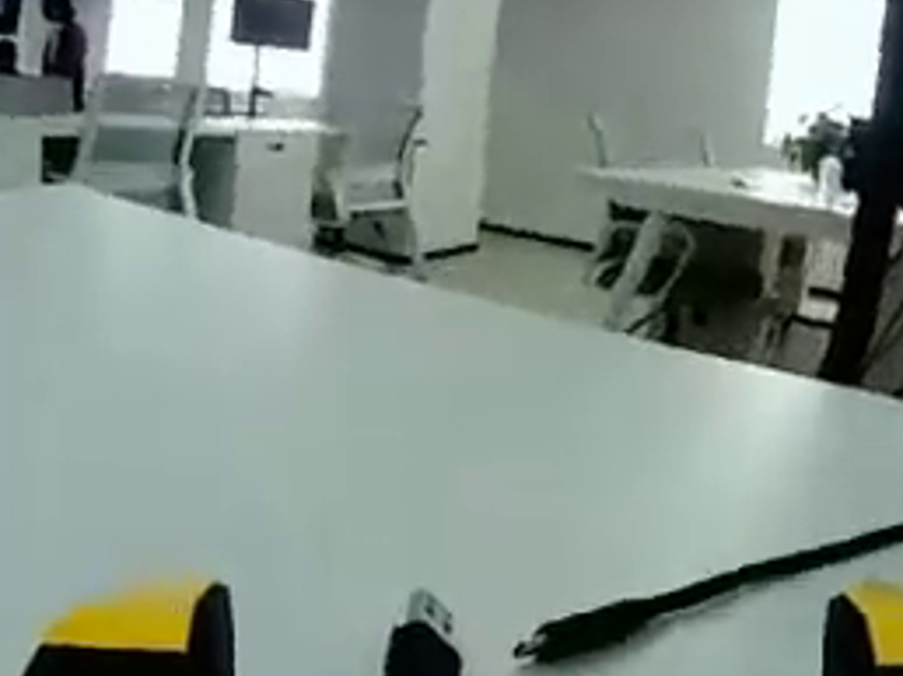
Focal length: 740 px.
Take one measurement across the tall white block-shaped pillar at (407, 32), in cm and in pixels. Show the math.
True size ≈ 102.5 cm
Endpoints: (329, 24), (496, 42)
Size in the image = √((496 − 329)² + (42 − 24)²) = 168 px
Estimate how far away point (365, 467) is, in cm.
25.0
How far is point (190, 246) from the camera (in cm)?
55.6
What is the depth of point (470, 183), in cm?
447.5
